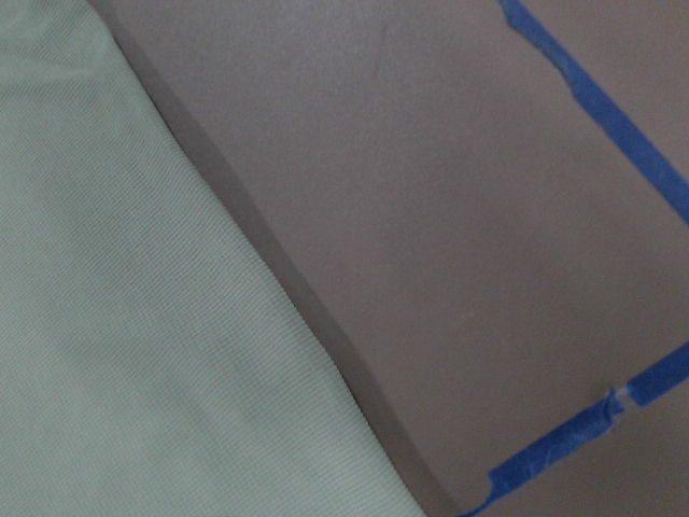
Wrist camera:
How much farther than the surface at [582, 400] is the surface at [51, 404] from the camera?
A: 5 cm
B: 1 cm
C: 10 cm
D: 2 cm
A

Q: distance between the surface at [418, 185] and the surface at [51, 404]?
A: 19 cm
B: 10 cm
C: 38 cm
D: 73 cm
A

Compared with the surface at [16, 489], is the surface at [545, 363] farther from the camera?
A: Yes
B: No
B

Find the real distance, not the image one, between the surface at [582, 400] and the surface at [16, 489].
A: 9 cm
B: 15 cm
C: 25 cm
C

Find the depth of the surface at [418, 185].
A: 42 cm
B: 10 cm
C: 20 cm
C

